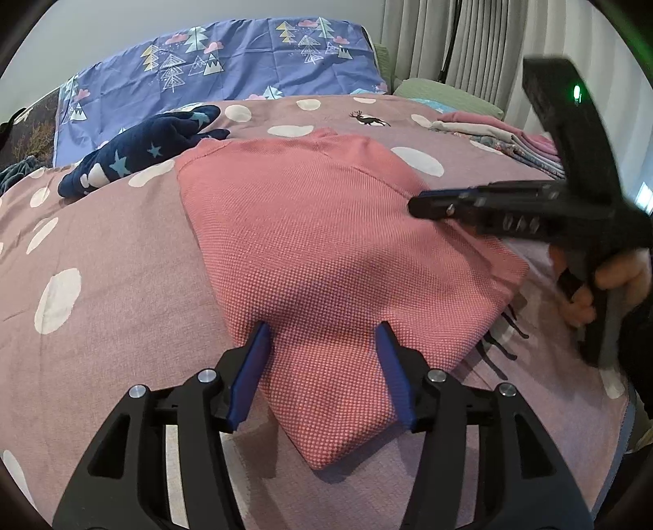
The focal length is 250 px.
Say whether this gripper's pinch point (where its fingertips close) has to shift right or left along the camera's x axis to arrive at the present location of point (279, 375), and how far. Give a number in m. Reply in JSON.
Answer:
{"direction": "left", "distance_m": 0.018}

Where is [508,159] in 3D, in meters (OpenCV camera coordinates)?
(0.295, -0.166, 0.291)

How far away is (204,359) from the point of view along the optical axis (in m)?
0.103

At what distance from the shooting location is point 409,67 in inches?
41.66

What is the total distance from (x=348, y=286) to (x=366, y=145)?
17.3cm

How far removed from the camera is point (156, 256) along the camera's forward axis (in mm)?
147

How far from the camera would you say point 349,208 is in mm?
159

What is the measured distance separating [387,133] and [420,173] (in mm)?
130

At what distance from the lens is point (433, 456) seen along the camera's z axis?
0.043m

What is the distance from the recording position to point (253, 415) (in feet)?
0.303

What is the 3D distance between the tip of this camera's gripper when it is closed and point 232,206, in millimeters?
92

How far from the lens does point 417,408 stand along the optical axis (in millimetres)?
63

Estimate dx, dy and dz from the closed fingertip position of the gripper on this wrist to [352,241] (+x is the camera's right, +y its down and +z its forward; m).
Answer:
(0.016, -0.047, 0.006)

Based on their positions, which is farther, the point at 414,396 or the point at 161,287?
the point at 161,287

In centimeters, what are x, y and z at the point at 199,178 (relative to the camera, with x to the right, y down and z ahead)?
(-9.8, -6.8, 17.3)

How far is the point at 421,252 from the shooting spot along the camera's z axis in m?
0.144

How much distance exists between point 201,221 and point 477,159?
1.140 ft

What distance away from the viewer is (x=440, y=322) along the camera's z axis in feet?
0.383

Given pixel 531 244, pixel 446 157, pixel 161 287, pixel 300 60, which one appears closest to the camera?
pixel 161 287

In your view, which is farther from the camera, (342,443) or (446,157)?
(446,157)

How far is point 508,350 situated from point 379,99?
806mm

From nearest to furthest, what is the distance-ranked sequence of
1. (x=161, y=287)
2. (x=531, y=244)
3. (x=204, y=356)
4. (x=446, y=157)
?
(x=204, y=356), (x=161, y=287), (x=531, y=244), (x=446, y=157)

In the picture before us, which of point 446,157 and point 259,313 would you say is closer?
point 259,313

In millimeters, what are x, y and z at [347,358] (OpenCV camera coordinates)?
(11, 41, 105)

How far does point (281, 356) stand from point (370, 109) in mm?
707

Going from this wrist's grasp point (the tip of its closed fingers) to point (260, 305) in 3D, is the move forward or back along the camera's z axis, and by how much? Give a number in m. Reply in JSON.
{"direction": "back", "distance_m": 0.020}
